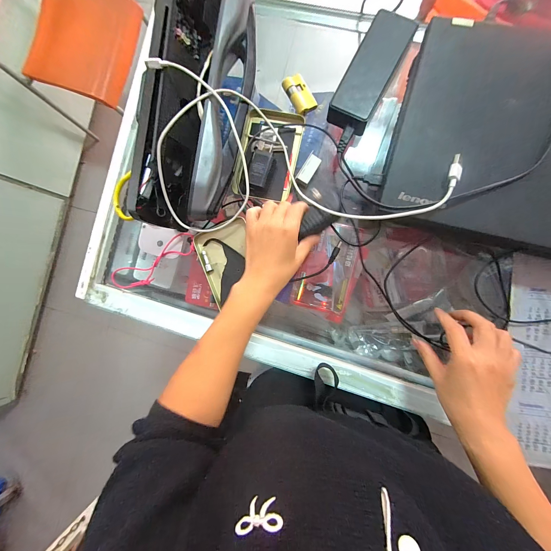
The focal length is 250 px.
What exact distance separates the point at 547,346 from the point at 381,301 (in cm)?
25.7

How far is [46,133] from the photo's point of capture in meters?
1.132

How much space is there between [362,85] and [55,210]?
1.581 meters

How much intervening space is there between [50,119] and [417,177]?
5.133 ft

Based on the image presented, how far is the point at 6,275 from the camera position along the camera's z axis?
115.9 centimetres

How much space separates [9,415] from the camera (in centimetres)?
136.3

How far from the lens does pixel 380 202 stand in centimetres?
29.7

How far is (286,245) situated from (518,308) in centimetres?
32.7

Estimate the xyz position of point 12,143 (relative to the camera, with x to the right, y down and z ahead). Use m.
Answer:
(-1.104, -0.552, 1.037)

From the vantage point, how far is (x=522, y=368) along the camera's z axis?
336 mm

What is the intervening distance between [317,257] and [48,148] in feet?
4.792

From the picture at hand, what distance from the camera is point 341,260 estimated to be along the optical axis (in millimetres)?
437

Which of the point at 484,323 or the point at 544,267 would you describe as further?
the point at 544,267

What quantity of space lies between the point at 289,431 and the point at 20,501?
7.006 ft

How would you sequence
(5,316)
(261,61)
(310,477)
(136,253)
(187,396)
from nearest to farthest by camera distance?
(187,396)
(310,477)
(136,253)
(261,61)
(5,316)

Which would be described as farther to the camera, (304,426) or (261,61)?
(261,61)

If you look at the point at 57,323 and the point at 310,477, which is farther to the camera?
the point at 57,323

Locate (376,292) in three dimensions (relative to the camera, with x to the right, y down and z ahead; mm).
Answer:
(225, 37, 551)

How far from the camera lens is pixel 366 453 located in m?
0.302

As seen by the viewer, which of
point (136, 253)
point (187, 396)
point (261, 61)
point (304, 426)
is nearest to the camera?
point (187, 396)

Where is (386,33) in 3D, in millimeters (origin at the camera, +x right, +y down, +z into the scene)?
(145, -317, 325)

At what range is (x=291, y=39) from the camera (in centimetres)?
54.2

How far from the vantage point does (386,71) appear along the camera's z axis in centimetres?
32.3
